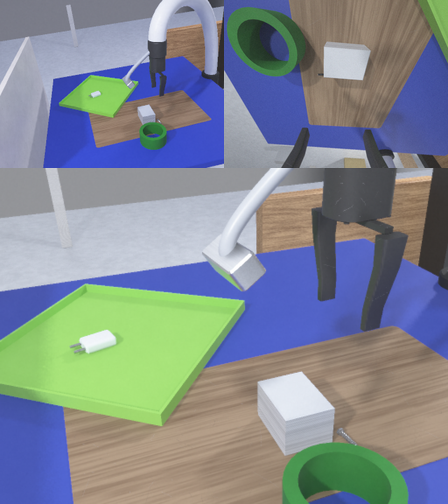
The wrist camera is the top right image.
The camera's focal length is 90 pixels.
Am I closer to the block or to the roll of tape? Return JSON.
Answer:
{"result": "block"}
